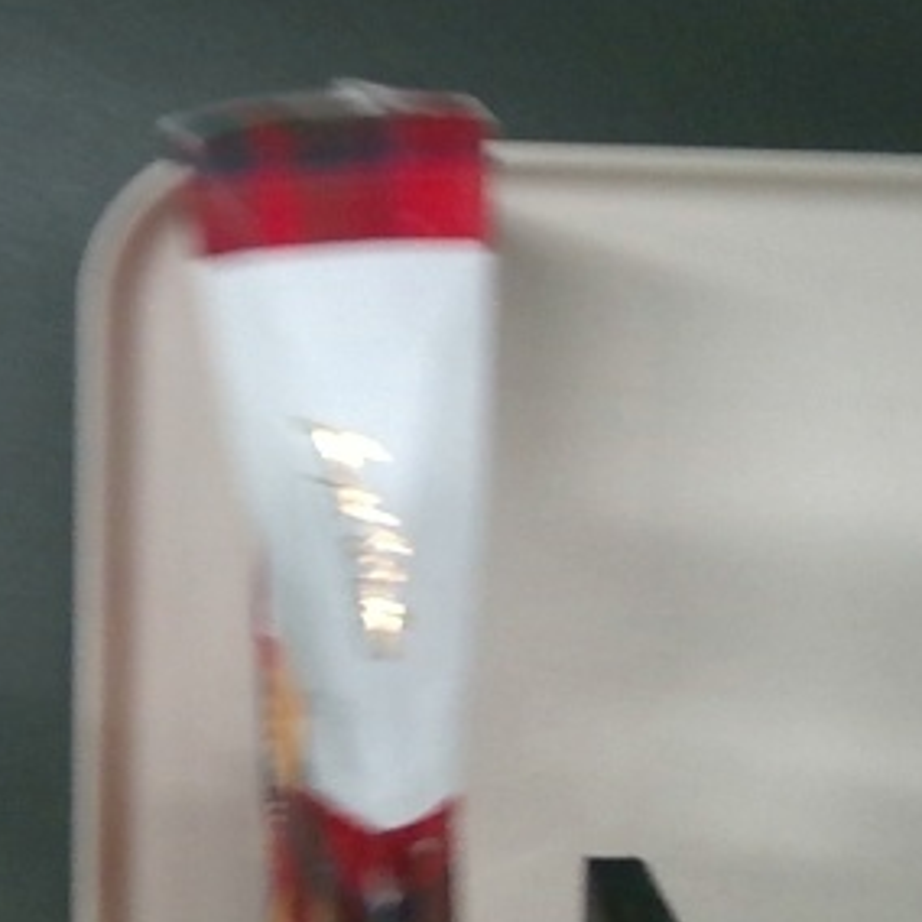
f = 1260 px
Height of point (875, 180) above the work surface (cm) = 0.0
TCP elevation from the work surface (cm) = 11.2
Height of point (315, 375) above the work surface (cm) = 11.8
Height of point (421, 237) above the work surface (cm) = 11.4
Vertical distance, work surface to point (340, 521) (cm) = 11.8
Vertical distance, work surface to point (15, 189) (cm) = 0.0
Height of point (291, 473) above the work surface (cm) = 11.7
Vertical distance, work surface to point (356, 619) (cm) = 11.8
